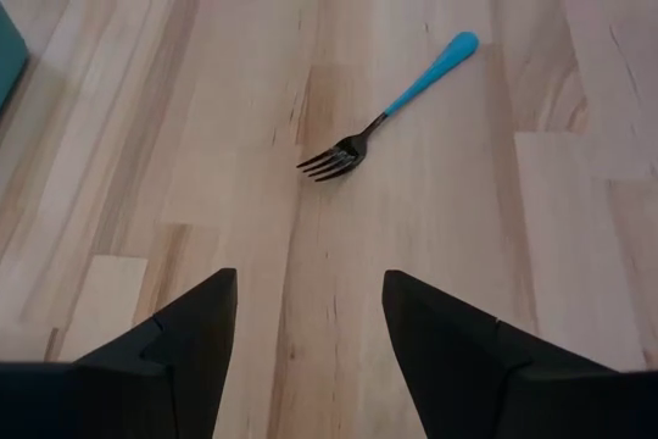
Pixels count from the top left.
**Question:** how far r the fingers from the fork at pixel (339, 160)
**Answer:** 0.170 m.

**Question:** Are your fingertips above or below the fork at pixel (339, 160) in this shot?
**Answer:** Below.

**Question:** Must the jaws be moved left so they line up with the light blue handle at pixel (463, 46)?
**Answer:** No.

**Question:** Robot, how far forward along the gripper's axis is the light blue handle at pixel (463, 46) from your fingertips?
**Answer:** 0.218 m.

